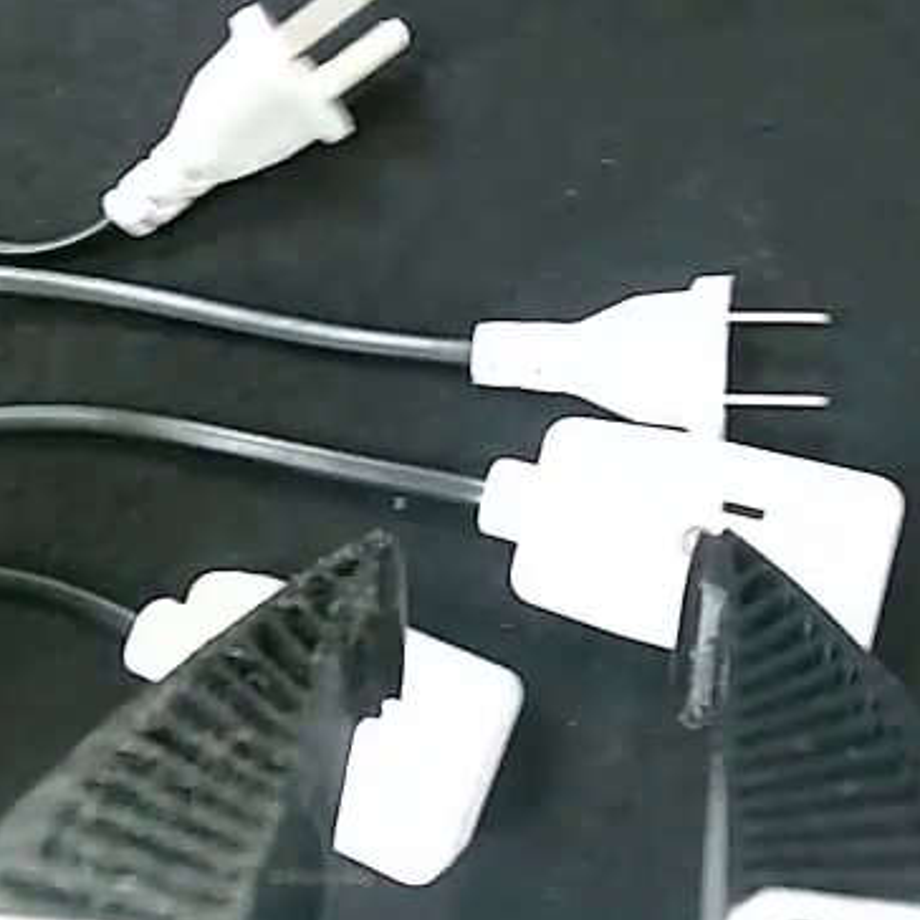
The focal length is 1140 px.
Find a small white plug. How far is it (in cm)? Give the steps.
Location: (261, 102)
Edge pixels: (199, 71), (304, 146)
Span in the image = sqrt((304 - 199)^2 + (146 - 71)^2) = 129 px
Real span ≈ 1.9 cm
Distance from the camera = focal length * real span / span in the image = 1140 * 1.9 / 129 = 16.8 cm
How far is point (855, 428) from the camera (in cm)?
17.6
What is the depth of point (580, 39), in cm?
18.8
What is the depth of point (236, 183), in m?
0.19
